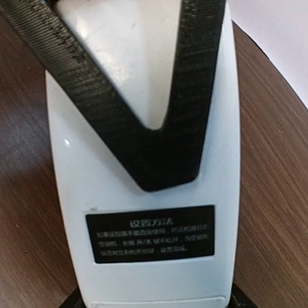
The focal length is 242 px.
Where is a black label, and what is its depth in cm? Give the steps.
Position in the image: (153, 235)
Endpoints: (90, 240), (214, 230)
Span in the image = √((214 − 90)² + (240 − 230)²) = 124 px
True span ≈ 3.6 cm
Depth = focal length × true span / span in the image = 242 × 3.6 / 124 = 7.0 cm
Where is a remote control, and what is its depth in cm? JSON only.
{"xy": [153, 281], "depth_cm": 7.0}
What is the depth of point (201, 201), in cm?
6.4
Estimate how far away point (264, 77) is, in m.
0.398
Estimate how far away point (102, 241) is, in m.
0.067
